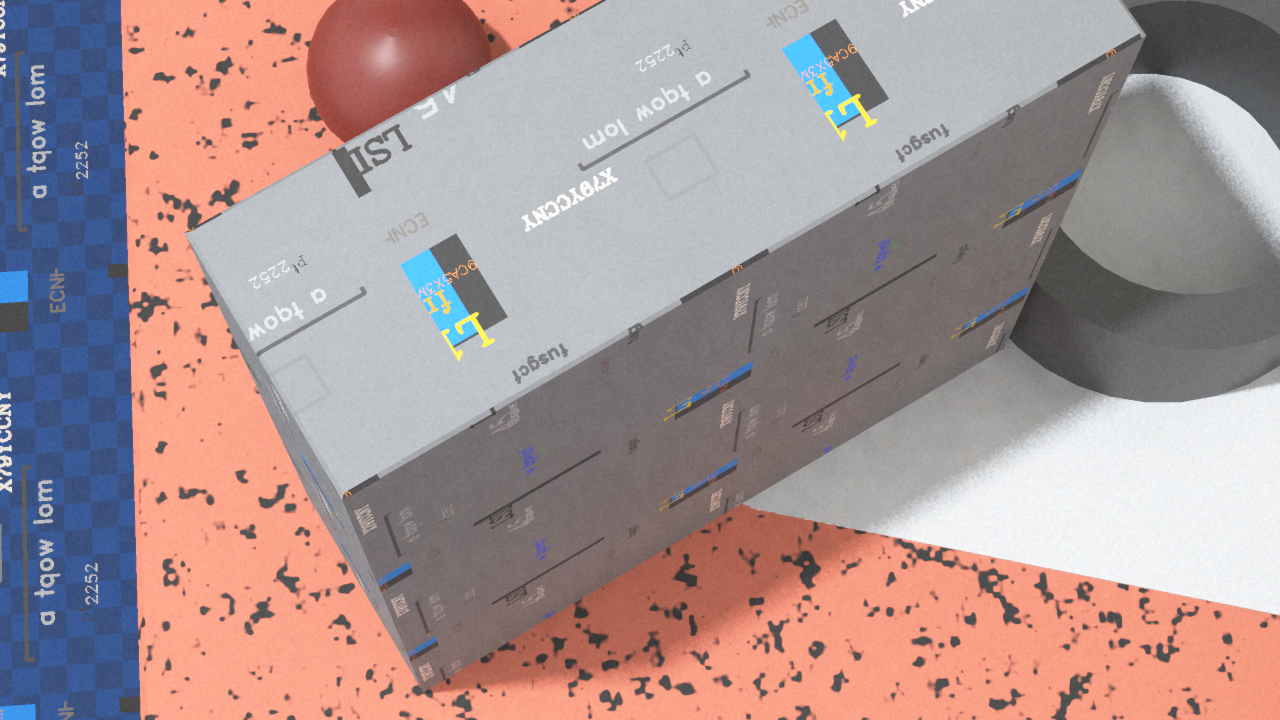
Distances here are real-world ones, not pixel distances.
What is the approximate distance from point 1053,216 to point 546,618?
6.69 inches

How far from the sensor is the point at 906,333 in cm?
63.7

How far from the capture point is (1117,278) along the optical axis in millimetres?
674

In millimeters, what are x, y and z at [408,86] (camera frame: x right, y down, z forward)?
(-57, -67, 693)

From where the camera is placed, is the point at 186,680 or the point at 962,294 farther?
the point at 186,680

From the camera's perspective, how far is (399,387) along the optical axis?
1.645 ft

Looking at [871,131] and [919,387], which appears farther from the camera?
[919,387]

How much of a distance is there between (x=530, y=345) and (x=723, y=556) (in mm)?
212

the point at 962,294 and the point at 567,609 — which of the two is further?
the point at 567,609

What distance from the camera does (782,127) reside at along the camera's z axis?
515 mm

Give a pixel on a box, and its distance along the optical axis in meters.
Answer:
(647, 279), 0.507 meters

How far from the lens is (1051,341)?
0.699m

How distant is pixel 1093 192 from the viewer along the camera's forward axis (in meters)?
0.731

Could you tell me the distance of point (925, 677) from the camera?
69.7cm

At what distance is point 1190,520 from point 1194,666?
0.037 m

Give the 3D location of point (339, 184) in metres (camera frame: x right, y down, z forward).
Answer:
(-0.055, -0.032, 0.512)

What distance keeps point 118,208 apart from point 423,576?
1184mm

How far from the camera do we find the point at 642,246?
1.670 ft
